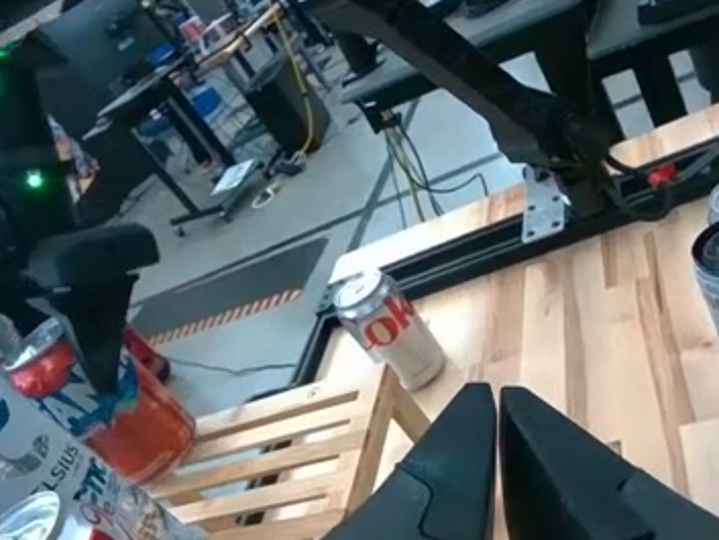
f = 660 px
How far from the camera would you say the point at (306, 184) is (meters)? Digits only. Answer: 4.32
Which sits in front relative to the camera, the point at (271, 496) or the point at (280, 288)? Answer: point at (271, 496)
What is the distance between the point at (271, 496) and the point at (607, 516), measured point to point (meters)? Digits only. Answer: 0.35
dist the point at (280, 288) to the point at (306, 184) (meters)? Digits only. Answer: 1.19
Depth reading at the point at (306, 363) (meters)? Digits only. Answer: 0.81
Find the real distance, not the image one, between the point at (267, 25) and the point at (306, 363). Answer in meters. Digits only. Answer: 4.68
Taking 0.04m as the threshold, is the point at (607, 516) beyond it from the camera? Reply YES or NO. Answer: YES
